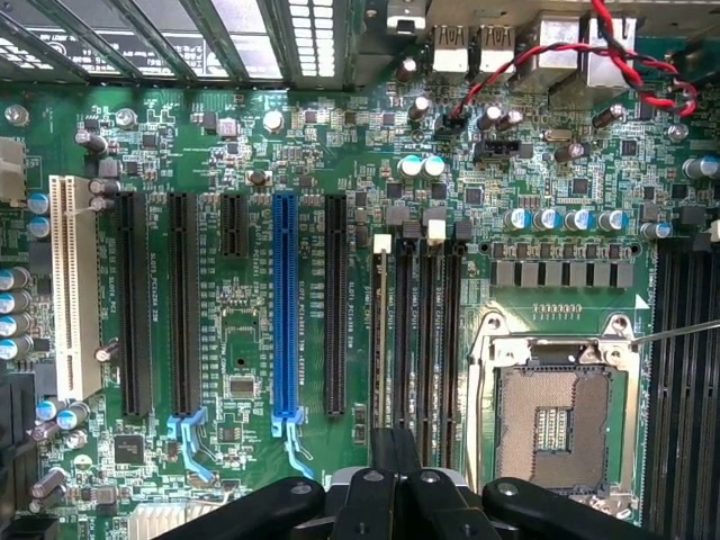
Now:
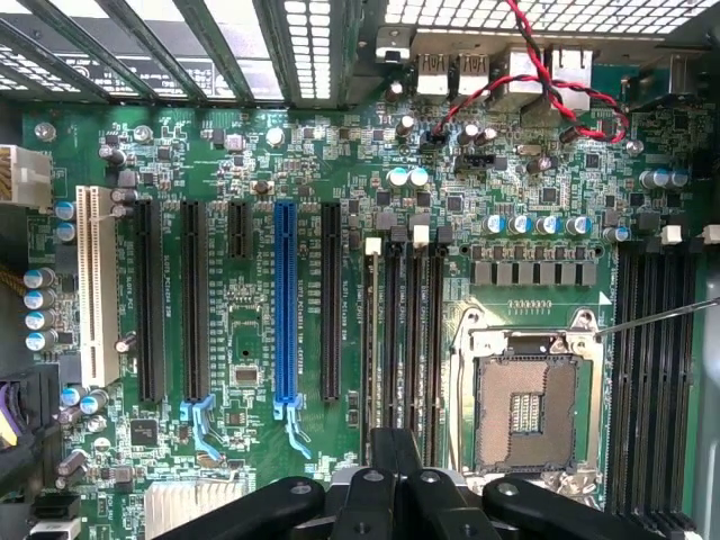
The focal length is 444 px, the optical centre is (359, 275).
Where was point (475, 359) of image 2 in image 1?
[495, 369]
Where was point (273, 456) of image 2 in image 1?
[272, 475]
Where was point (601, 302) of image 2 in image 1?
[637, 306]
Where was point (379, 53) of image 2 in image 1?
[391, 23]
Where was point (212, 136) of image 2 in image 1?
[202, 120]
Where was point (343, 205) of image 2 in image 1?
[349, 197]
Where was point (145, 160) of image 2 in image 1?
[129, 147]
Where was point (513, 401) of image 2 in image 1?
[538, 416]
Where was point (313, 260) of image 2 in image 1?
[315, 259]
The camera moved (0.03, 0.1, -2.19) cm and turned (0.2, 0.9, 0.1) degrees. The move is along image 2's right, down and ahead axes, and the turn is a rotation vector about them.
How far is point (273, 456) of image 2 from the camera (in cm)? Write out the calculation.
Same point in image 1: (272, 475)
Lens distortion: small
Without the rotation = (272, 475) rotated by (-0.2, -0.9, -0.1) degrees = (265, 478)
Disparity in y = 478 - 456 = 22 px
Pixels from centre = 478 - 275 = 203 px
Depth = (focal length * move down - pixels from centre * move ahead) / disparity = (444 * 0.1 - 203 * (-2.19)) / 22 = (44.4 - (-444.57)) / 22 = 488.97 / 22 = 22.2 cm
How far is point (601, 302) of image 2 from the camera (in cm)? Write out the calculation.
Same point in image 1: (637, 306)
Lens distortion: small
Without the rotation = (637, 306) rotated by (-0.2, -0.9, -0.1) degrees = (628, 307)
Disparity in x = 628 - 601 = 27 px
Pixels from centre = 628 - 359 = 269 px
Depth = (focal length * move right - pixels from centre * move ahead) / disparity = (444 * 0.03 - 269 * (-2.19)) / 27 = (13.32 - (-589.11)) / 27 = 602.43 / 27 = 22.3 cm
